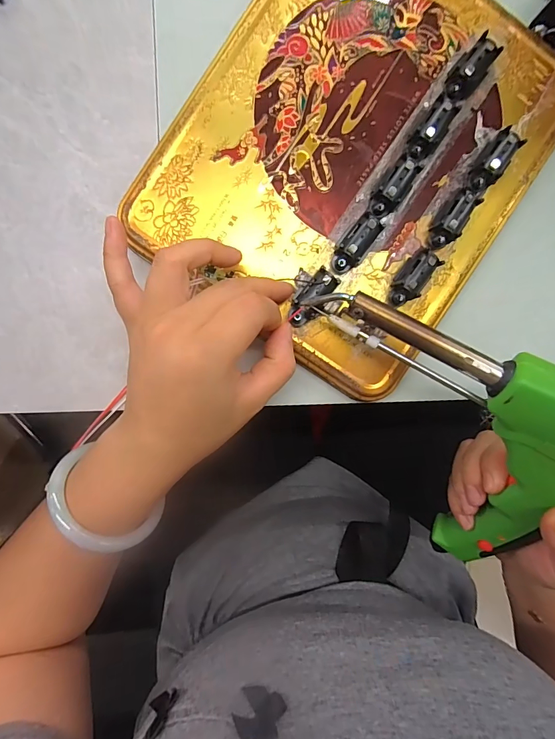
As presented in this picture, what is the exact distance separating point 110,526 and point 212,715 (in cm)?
10.3

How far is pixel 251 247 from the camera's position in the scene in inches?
8.75

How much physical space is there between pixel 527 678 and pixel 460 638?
0.034 metres

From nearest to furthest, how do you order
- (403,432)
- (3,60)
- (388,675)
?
1. (388,675)
2. (3,60)
3. (403,432)

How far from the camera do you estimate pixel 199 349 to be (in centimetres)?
16.2

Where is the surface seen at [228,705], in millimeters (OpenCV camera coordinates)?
(-24, 160, 181)

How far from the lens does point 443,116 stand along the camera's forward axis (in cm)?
21.3

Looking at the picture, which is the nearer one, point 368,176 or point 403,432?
point 368,176

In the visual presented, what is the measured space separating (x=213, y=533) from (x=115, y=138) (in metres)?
0.326

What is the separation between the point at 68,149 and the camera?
0.734ft

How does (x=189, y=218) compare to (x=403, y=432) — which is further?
(x=403, y=432)

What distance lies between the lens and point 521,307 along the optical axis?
250mm

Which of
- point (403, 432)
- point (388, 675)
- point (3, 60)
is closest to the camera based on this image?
point (388, 675)

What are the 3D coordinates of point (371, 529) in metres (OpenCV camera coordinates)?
(0.079, 0.134, 0.320)

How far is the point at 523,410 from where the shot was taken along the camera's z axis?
0.567ft

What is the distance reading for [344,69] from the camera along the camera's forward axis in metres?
0.219

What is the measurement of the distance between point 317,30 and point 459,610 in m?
0.469

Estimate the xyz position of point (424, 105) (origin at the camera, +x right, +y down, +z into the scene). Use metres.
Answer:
(0.086, -0.155, 0.224)

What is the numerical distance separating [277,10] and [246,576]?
15.74 inches

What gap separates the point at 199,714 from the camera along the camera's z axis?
0.181 metres

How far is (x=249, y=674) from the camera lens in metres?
0.194

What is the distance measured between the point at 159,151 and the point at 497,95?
0.669 feet
